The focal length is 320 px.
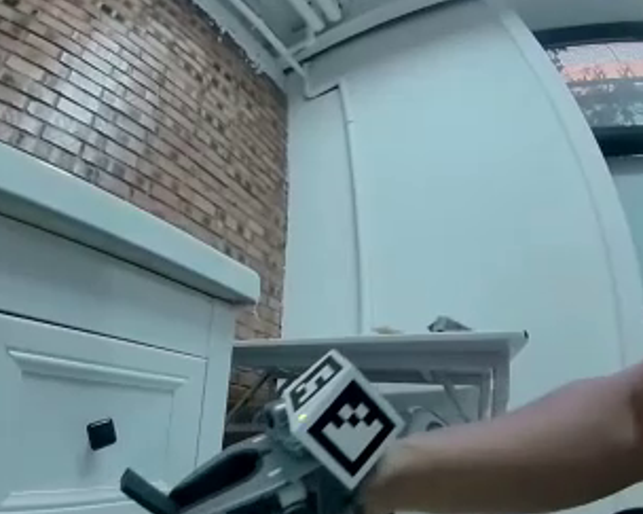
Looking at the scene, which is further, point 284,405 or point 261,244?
point 261,244

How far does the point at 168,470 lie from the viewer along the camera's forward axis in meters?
0.298

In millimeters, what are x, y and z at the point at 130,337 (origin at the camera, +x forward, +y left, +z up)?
(305, 211, -84)

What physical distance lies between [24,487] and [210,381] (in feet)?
0.881

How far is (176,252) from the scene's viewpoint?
351 mm

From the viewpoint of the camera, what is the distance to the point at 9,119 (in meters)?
0.540

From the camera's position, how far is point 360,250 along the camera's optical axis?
135.0 centimetres

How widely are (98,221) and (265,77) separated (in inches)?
69.74

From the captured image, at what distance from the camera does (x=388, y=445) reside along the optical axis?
220mm

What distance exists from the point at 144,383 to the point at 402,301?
1037 millimetres

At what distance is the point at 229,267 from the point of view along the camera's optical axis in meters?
0.431

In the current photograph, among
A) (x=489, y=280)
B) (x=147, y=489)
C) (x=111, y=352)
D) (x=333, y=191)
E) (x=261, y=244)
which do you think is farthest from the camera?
(x=333, y=191)

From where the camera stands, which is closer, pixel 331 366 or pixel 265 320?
pixel 331 366

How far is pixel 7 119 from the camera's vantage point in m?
0.536

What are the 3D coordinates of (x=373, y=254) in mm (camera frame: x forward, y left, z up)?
(1330, -200, 10)

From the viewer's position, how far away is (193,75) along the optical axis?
121.1 centimetres

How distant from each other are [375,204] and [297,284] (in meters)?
0.463

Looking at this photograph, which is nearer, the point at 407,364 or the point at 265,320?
the point at 407,364

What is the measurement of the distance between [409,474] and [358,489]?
0.048m

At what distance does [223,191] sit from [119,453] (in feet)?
3.483

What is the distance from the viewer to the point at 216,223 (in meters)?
1.125

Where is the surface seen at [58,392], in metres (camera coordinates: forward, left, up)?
(0.215, 0.248, -0.122)

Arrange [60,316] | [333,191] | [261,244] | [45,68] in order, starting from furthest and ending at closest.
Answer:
[333,191] > [261,244] > [45,68] > [60,316]
